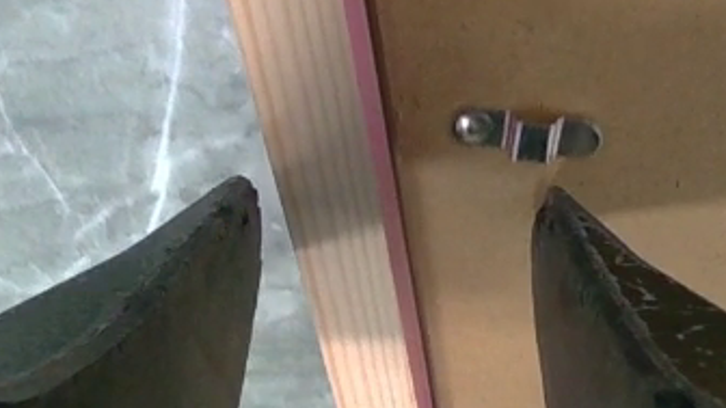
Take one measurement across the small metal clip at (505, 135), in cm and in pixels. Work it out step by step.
Actual size: about 2.4 cm
Opposite edges: (452, 130), (600, 144)
Size in the image = sqrt((600 - 452)^2 + (144 - 130)^2) = 149 px
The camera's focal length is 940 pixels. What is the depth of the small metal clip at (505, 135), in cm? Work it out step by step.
Distance from the camera = focal length * actual size / size in the image = 940 * 2.4 / 149 = 15.1 cm
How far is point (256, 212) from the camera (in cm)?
14.0
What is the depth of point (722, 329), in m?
0.088
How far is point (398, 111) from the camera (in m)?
0.150
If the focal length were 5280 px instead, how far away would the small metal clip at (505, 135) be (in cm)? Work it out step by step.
Distance from the camera = focal length * actual size / size in the image = 5280 * 2.4 / 149 = 85.0 cm
